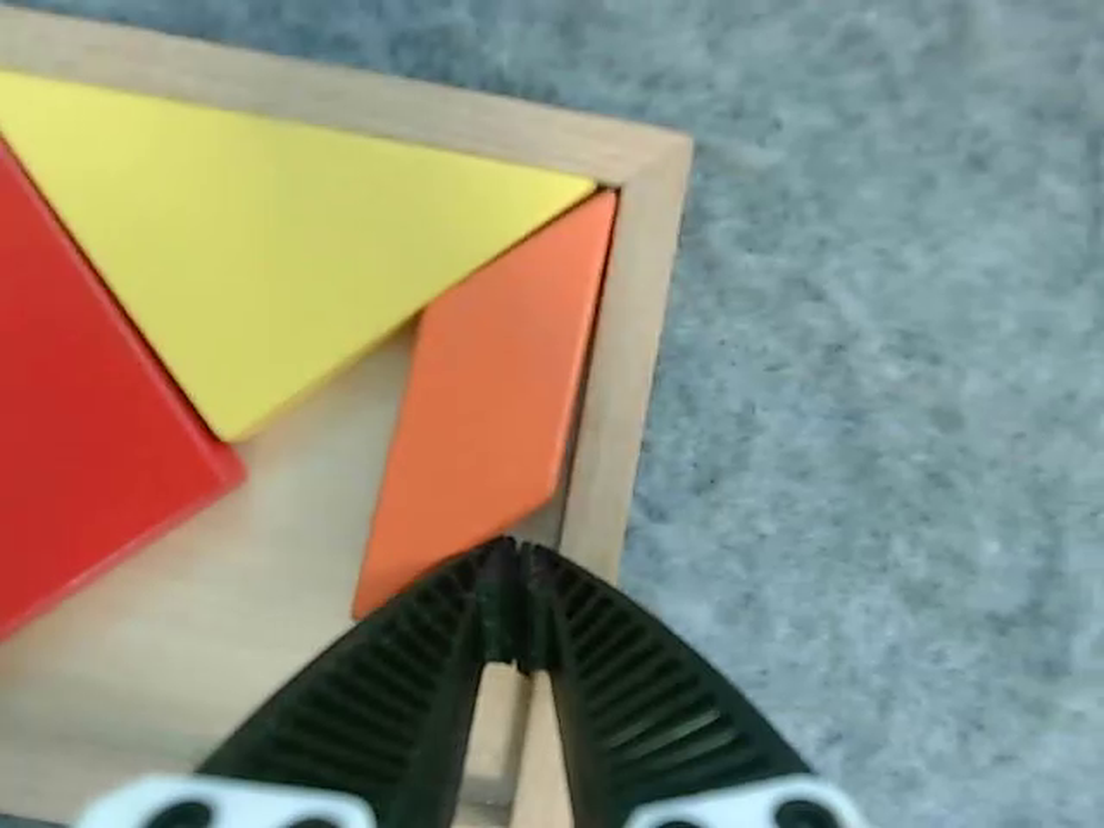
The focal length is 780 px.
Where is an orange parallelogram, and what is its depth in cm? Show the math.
Location: (494, 414)
Opposite edges: (407, 388), (570, 424)
Size in the image = sqrt((570 - 407)^2 + (424 - 388)^2) = 167 px
True size ≈ 2.5 cm
Distance from the camera = focal length * true size / size in the image = 780 * 2.5 / 167 = 11.7 cm
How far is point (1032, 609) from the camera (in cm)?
13.0
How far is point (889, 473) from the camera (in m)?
0.129
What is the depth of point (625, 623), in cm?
10.2
